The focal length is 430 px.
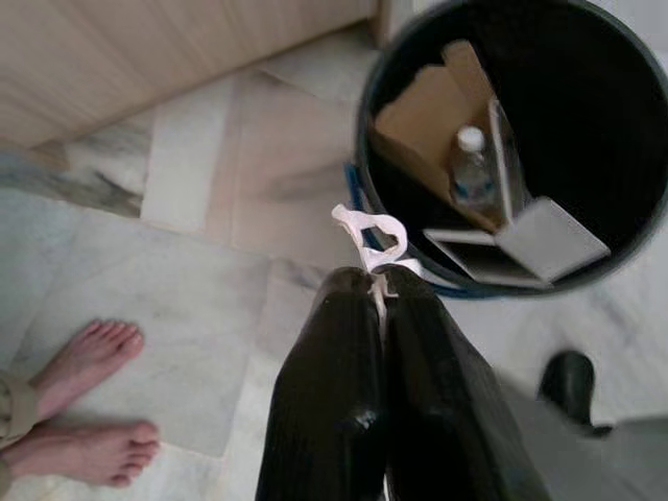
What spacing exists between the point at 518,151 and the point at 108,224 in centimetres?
63.7

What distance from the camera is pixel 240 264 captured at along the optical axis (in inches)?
26.15

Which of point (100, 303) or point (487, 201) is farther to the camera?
point (100, 303)

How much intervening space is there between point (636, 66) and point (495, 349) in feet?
1.29

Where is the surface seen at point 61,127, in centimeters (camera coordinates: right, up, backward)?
(-37.4, 16.5, -56.6)

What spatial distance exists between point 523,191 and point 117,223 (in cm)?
62.3

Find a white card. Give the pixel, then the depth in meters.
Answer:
(543, 238), 0.339 meters

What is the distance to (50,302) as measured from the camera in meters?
0.68

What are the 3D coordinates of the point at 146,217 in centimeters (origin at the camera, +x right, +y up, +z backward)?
(-31.1, 5.2, -68.3)

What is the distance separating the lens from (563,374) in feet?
1.98

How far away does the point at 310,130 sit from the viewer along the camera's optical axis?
681 mm

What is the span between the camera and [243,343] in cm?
64.9

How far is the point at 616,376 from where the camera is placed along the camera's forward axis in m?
0.61

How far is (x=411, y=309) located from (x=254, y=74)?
0.71 meters

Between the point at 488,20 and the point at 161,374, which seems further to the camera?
the point at 161,374

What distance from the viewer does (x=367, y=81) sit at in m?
0.40

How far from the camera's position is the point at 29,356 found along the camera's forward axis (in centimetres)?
66.6
